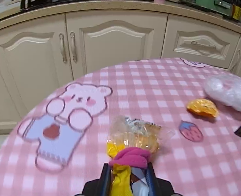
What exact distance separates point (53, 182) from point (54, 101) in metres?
0.109

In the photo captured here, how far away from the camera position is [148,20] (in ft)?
1.949

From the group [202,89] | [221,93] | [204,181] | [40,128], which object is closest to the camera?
[204,181]

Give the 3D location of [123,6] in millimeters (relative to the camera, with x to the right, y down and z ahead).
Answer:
(8, -359, 551)

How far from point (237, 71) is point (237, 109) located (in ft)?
2.579

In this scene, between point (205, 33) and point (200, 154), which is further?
point (205, 33)

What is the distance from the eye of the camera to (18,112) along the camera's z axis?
83.7cm

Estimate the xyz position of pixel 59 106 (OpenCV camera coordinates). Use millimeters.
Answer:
(-76, 9, 189)

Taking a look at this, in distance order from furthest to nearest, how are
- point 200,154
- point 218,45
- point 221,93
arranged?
point 218,45 > point 221,93 > point 200,154

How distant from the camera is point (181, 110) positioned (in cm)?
19.0

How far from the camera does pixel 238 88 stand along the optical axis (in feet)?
0.568

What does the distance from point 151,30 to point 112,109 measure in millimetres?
544

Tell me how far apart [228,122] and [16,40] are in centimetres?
78.9

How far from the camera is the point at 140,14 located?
1.892 feet

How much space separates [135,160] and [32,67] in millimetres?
748

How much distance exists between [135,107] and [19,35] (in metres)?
0.671

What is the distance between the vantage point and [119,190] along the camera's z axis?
82mm

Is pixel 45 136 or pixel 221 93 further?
pixel 221 93

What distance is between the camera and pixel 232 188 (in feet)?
0.353

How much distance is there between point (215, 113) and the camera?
6.81 inches

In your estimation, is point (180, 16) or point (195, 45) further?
point (195, 45)

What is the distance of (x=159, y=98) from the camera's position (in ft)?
0.678

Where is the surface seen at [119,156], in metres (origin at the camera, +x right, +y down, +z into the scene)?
(-0.001, 0.038, 0.099)
